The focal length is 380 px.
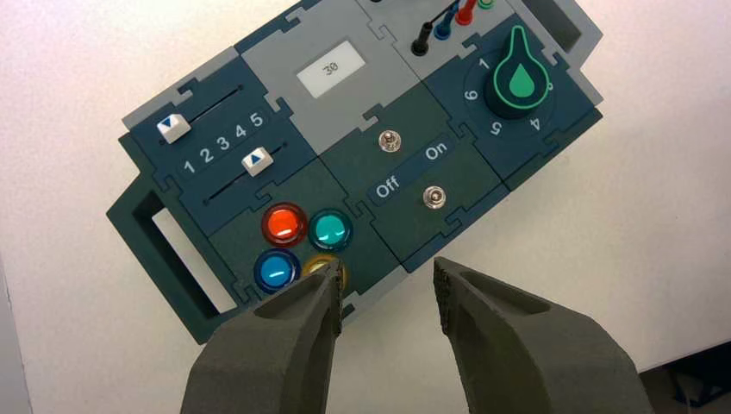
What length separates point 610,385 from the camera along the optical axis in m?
0.069

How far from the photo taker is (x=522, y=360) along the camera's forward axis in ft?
0.246

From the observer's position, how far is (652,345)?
0.361 meters

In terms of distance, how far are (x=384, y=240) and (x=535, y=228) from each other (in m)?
0.182

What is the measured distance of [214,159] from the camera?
275 millimetres

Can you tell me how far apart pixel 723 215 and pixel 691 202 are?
1.38 inches

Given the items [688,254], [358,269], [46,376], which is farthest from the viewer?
[688,254]

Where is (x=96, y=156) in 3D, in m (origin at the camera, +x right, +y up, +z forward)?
(-0.256, 0.050, 0.353)

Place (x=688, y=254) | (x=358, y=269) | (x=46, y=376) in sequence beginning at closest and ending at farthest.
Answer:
1. (x=358, y=269)
2. (x=46, y=376)
3. (x=688, y=254)

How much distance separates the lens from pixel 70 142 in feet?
1.159

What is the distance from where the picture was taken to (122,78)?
1.189ft

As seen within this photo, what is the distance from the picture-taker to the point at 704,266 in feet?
1.223

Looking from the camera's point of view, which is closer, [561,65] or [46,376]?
[561,65]

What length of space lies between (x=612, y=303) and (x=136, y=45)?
53.4 centimetres

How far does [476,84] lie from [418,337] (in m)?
0.229

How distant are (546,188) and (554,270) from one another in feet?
0.268

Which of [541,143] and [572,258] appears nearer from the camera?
[541,143]

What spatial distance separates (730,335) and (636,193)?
0.165 meters

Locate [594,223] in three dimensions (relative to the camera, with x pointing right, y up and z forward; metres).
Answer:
(0.231, -0.015, 0.372)

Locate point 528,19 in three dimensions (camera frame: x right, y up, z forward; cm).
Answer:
(13.0, 15.0, 29.3)

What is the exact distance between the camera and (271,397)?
68 millimetres

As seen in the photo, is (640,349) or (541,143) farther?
(640,349)

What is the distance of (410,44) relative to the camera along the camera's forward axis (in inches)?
11.41
